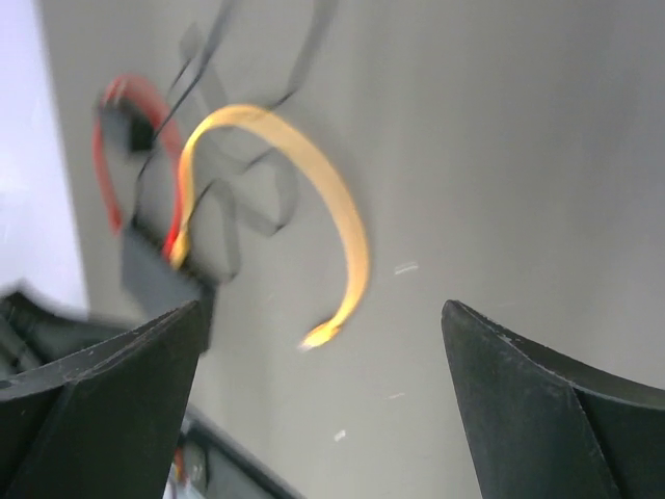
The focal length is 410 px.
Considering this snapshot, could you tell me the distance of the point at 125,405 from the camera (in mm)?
90

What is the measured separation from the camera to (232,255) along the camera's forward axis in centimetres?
41.1

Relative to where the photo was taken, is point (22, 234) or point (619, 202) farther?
point (22, 234)

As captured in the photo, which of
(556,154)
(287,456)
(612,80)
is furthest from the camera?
(287,456)

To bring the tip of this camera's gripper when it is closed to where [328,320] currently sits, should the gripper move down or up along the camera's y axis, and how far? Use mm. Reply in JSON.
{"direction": "down", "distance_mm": 37}

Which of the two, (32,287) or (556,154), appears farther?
(32,287)

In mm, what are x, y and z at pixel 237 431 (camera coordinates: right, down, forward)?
(-116, 218, 494)

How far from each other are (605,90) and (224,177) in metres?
0.30

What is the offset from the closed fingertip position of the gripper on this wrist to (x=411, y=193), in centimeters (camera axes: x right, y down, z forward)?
(5.7, -6.0, 12.3)

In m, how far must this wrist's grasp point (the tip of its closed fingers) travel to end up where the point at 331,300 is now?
0.19

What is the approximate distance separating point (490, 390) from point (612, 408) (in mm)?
46

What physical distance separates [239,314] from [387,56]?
0.29m

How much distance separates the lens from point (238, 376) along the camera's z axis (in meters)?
0.46

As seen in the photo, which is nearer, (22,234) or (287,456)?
(287,456)

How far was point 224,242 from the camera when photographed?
414mm

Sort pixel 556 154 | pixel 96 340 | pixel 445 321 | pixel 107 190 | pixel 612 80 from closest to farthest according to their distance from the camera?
pixel 445 321, pixel 612 80, pixel 556 154, pixel 96 340, pixel 107 190

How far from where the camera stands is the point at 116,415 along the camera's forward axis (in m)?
0.09

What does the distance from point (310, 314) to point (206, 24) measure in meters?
0.27

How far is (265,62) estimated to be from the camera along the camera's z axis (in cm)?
32.3

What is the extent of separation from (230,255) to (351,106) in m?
0.20

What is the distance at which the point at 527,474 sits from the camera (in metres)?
0.09

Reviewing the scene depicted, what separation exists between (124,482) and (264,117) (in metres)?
0.30

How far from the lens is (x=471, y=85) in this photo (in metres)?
0.23

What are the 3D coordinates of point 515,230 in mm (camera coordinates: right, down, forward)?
(107, -13, 236)

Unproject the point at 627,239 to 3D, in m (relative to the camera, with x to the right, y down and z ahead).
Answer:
(0.149, -0.007, 0.204)

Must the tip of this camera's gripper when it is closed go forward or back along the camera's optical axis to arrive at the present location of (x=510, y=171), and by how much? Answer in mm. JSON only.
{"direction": "forward", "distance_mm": 81}

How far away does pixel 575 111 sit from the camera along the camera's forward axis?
20.4 cm
